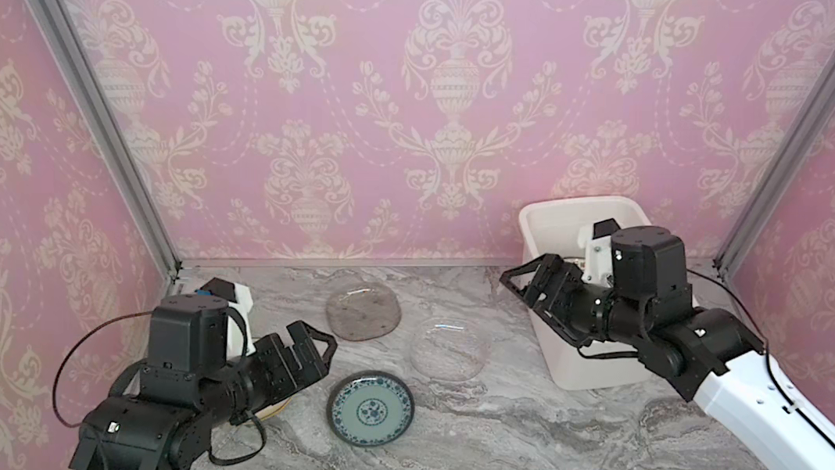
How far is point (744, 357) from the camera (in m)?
0.518
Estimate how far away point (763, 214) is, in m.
1.137
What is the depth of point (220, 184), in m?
1.118
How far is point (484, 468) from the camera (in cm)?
94.7
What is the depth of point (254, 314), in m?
1.156
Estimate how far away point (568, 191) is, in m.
1.135
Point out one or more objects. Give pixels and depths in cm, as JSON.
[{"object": "grey smoked glass plate", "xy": [360, 310], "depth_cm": 115.8}, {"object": "clear glass plate", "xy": [446, 353], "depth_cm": 109.2}]
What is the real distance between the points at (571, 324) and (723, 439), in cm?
49.3
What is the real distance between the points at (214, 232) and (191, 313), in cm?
80.0
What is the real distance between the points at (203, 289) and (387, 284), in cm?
60.1
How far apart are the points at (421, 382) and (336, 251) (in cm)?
38.1
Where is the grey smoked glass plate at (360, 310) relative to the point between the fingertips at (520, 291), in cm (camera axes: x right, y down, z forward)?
-24.9, 2.1, 39.4
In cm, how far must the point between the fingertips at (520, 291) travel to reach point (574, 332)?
10.4
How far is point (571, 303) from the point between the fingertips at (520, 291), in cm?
10.8
